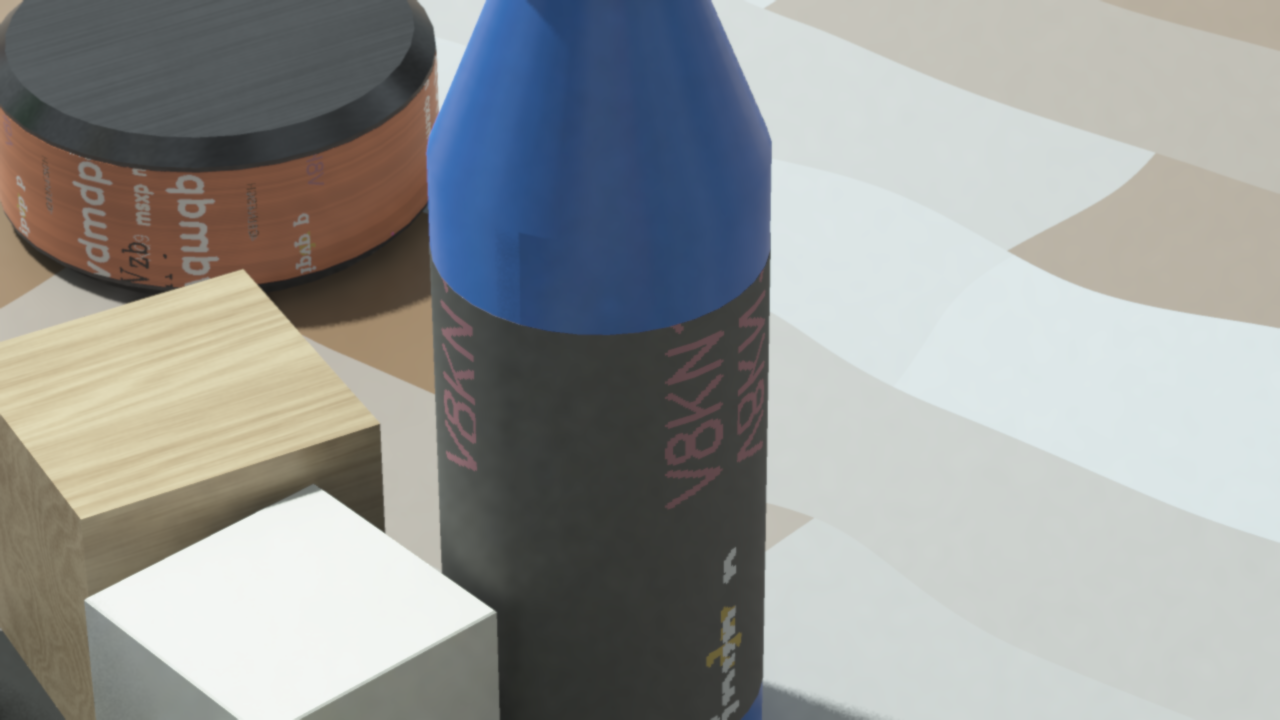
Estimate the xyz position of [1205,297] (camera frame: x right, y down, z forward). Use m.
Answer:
(0.105, -0.012, 0.777)

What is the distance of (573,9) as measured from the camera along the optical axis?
581 millimetres

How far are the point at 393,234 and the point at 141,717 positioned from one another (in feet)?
0.577

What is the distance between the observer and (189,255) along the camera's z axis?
768 millimetres

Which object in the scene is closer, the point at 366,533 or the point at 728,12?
the point at 366,533

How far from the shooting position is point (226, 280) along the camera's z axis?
0.690 m

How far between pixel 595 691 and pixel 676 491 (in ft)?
0.124

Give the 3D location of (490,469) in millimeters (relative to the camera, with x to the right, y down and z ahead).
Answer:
(-22, 16, 618)

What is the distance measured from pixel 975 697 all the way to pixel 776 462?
72mm

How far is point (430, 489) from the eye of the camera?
28.66 inches

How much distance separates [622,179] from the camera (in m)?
0.586

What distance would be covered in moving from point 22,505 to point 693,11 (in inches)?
5.80

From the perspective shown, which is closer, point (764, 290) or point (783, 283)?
point (764, 290)

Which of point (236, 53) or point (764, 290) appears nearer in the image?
point (764, 290)

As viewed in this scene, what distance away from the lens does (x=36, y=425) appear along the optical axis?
2.151ft

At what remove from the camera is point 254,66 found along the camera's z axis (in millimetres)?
779

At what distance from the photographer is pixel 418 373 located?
757 millimetres
